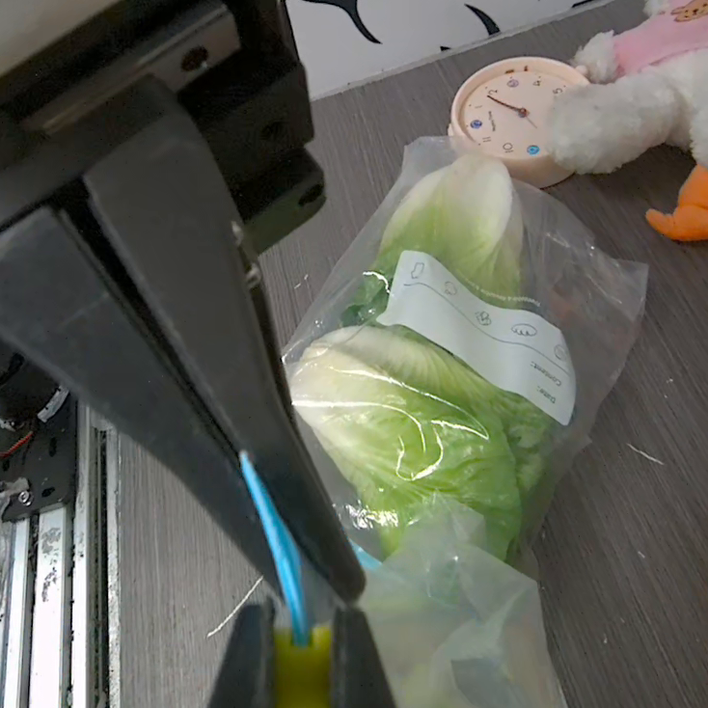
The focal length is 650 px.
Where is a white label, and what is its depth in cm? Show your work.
Pixel: (509, 342)
Endpoints: (394, 282), (574, 383)
Apparent size = √((574 - 394)² + (383 - 282)²) = 206 px
Physical size ≈ 12.1 cm
Distance = focal length · physical size / apparent size = 650 · 12.1 / 206 = 38.2 cm
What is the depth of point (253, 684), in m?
0.077
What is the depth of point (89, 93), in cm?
11.7
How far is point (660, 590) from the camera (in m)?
0.386
